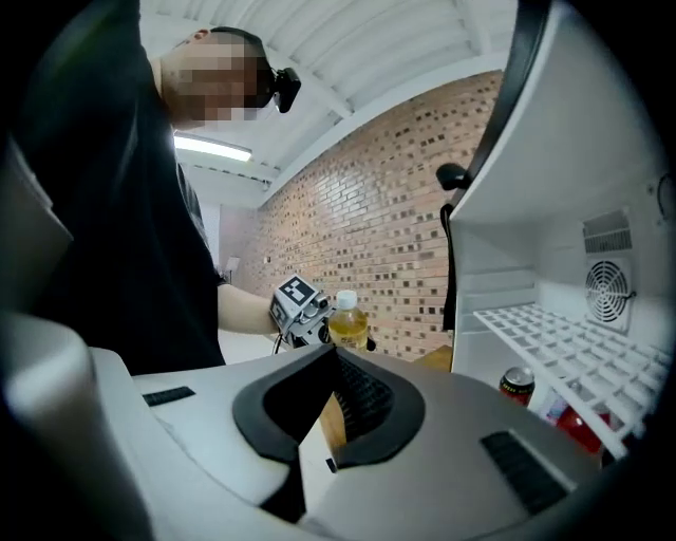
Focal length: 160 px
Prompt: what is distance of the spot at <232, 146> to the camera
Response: The camera is separated from the spot at <232, 146> by 1.27 m.

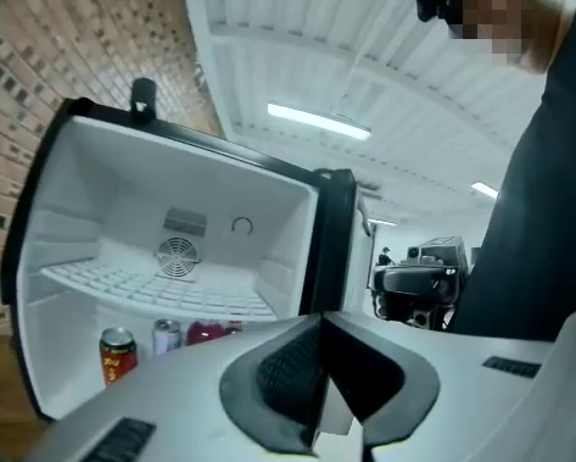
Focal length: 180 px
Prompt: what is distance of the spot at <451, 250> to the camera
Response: The camera is separated from the spot at <451, 250> by 0.18 m.

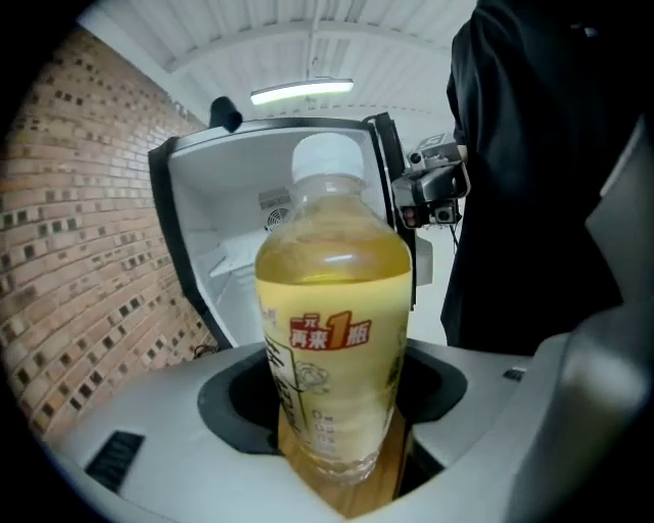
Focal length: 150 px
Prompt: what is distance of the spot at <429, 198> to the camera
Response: The camera is separated from the spot at <429, 198> by 0.15 m.

